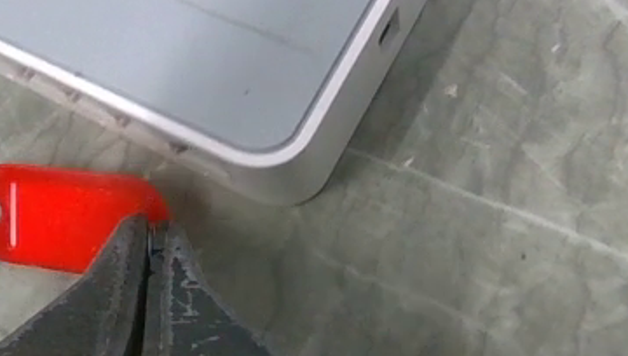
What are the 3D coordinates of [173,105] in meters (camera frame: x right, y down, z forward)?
(-0.027, -0.014, 0.143)

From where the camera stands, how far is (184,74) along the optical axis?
0.145 m

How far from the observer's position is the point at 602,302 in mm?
143

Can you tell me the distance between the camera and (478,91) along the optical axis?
16.0 cm

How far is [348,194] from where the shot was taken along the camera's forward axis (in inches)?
6.14

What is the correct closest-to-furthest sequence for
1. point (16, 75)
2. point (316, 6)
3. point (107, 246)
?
1. point (107, 246)
2. point (316, 6)
3. point (16, 75)

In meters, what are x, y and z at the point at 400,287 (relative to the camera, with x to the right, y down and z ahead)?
(0.015, 0.020, 0.148)

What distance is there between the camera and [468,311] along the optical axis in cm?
14.5

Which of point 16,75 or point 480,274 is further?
point 16,75

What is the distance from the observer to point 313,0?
14.7 centimetres

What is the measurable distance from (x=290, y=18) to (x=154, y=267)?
0.197 ft

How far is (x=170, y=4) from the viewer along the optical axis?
0.152 meters

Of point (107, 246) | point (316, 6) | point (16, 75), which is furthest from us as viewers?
point (16, 75)

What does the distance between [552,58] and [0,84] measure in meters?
0.126

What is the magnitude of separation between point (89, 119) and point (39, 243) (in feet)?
0.114

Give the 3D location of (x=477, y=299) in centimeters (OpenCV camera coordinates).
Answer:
(2.9, 2.2, 14.6)

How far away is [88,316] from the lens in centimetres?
9.0

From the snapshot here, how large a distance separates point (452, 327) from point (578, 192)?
1.37 inches

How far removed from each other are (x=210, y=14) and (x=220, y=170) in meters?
0.032

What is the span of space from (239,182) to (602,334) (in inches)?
2.71

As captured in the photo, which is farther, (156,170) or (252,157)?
(156,170)

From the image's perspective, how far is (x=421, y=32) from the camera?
0.167 m
